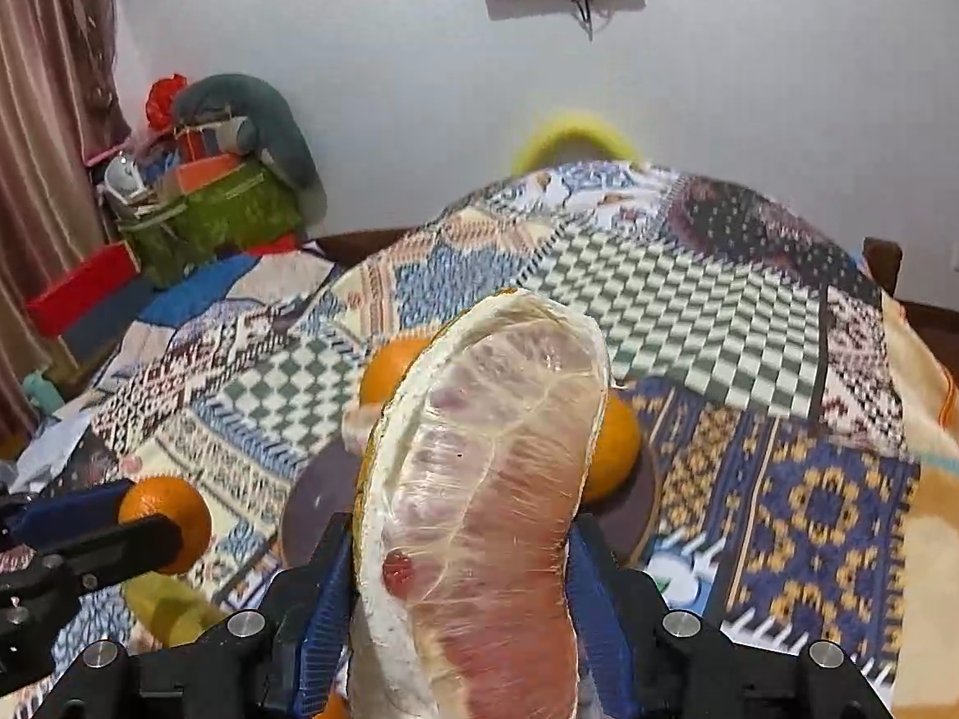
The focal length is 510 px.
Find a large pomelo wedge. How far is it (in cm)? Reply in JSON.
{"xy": [479, 447], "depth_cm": 11.0}
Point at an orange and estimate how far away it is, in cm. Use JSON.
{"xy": [617, 455], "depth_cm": 21.8}
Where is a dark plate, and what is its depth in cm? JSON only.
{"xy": [324, 492], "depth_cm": 27.8}
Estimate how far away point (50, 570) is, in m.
0.104
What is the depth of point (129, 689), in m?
0.059
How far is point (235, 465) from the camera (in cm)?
31.2
